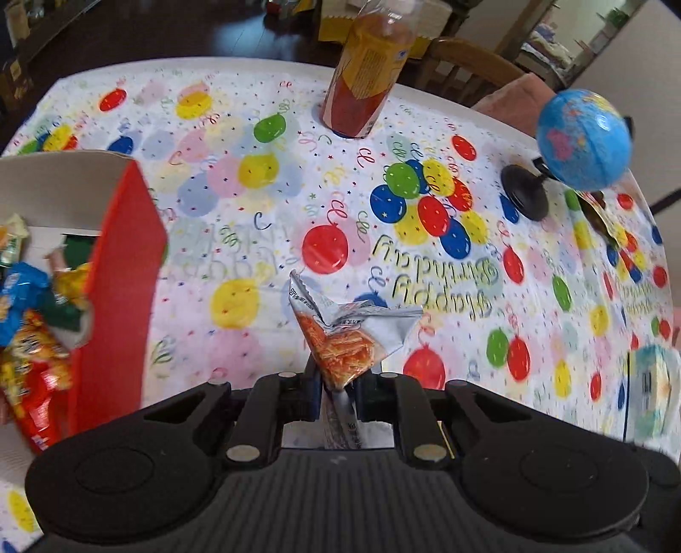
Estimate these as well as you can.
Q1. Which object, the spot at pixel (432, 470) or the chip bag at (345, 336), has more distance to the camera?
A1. That's the chip bag at (345, 336).

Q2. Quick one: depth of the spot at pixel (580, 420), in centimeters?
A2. Approximately 30.2 centimeters.

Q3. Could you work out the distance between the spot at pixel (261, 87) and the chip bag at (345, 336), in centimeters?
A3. It comes to 36.1 centimeters.

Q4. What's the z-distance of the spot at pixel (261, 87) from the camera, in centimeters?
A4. Estimated at 34.7 centimeters.

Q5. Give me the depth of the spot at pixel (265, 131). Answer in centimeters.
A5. Roughly 32.1 centimeters.

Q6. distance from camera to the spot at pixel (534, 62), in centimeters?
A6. Close to 205.3 centimeters.

